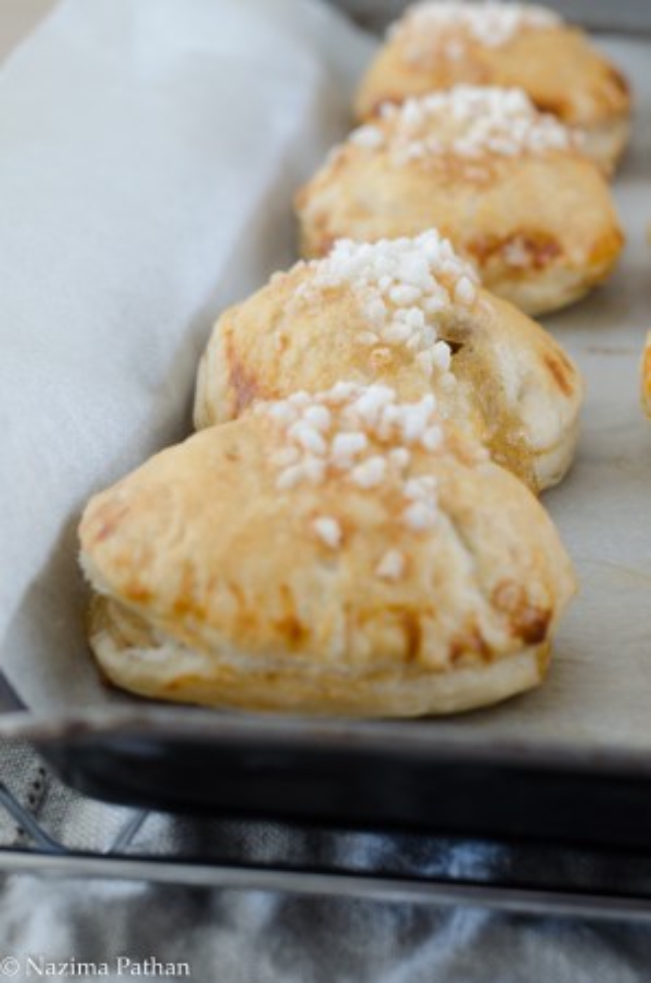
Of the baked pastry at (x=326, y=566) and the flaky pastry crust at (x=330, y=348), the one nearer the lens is the baked pastry.
